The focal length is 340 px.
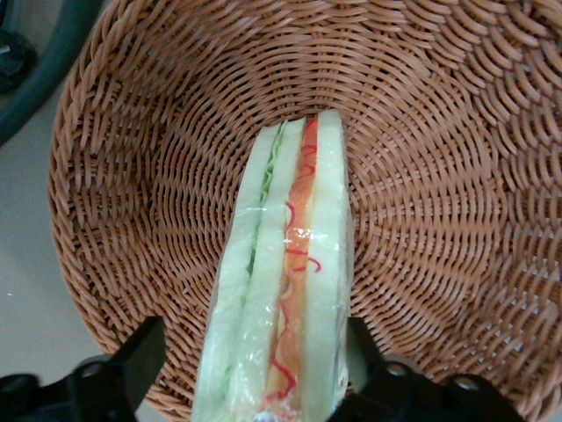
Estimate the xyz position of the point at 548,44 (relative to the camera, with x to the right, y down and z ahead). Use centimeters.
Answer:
(11.0, -7.1, 14.1)

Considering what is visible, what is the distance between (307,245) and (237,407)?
6.3cm

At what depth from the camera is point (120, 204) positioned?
0.216m

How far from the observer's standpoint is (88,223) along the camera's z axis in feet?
0.670

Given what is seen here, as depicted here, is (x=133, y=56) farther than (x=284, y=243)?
Yes

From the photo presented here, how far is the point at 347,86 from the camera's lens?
0.193m

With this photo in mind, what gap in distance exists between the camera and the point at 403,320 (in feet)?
0.696

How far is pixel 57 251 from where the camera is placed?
20.1cm

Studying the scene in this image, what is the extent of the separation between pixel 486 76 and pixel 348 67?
70mm

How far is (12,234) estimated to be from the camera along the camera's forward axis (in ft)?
0.881

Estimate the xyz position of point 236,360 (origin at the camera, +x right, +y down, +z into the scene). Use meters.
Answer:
(-0.016, 0.050, 0.118)

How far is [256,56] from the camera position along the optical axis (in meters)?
0.197

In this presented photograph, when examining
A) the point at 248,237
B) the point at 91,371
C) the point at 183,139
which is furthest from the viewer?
the point at 183,139

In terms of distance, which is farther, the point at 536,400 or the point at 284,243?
the point at 536,400

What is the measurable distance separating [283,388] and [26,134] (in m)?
0.259

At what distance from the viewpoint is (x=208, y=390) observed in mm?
116

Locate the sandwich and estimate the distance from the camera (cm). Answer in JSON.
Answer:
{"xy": [285, 299], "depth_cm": 12.8}

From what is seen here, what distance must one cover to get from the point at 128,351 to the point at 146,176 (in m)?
0.131
